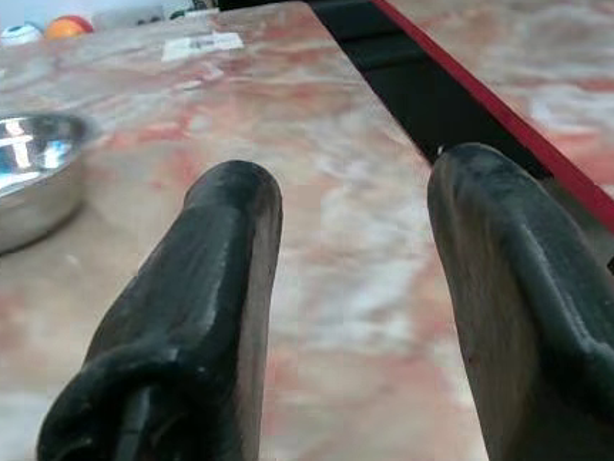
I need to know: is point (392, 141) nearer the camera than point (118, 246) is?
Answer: No
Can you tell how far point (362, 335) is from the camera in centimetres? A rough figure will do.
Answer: About 23 cm
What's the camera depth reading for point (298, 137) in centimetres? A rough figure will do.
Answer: About 42 cm
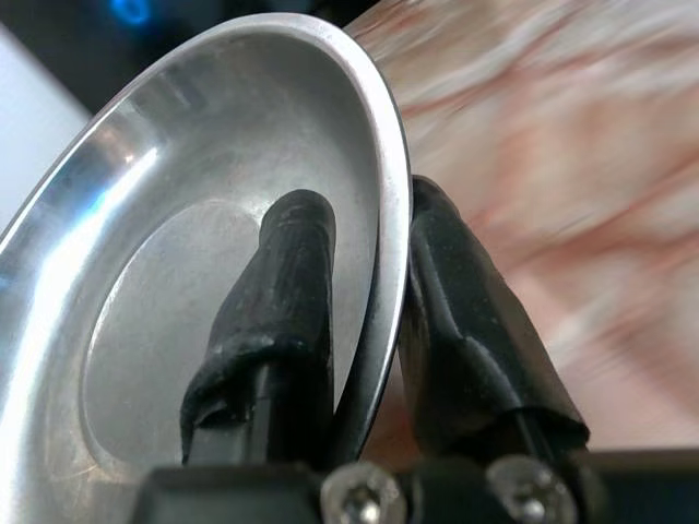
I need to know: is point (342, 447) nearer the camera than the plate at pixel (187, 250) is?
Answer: Yes
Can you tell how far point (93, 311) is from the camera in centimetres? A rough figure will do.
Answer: About 18 cm
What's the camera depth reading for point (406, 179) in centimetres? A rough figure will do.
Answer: About 8 cm
